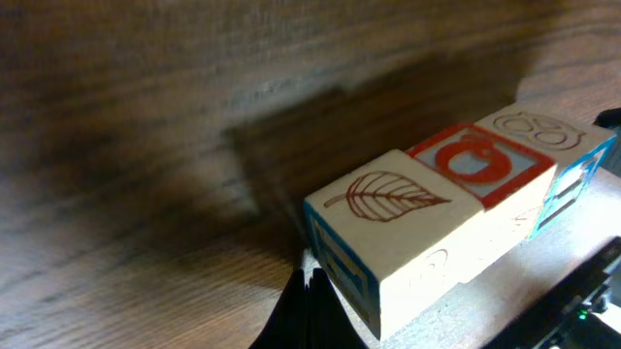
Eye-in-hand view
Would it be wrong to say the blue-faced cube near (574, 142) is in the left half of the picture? yes
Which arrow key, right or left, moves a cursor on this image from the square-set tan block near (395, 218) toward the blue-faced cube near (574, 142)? right
